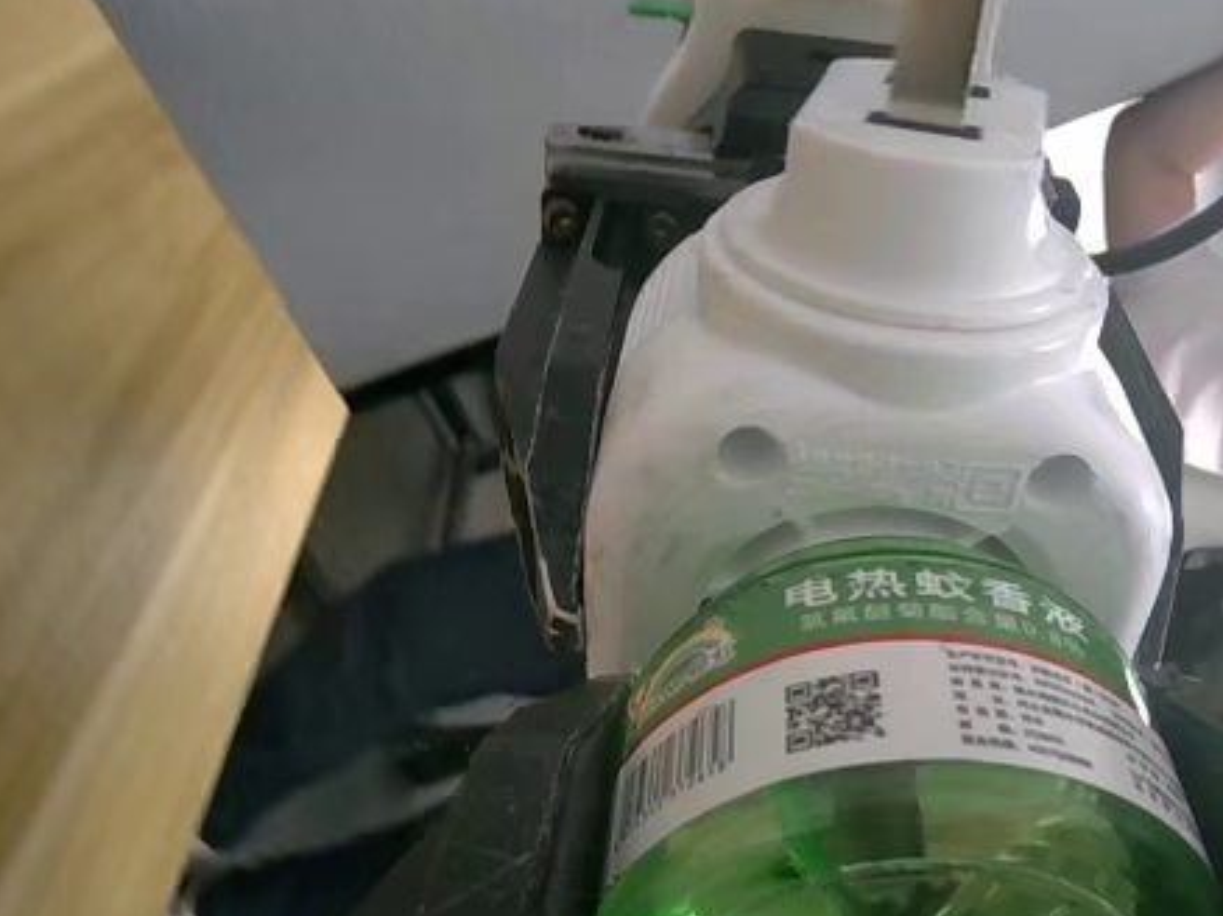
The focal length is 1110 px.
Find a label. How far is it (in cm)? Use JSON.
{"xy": [866, 657], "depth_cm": 7.1}
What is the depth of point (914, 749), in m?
0.066
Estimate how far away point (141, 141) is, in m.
0.467
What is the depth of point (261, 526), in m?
0.458
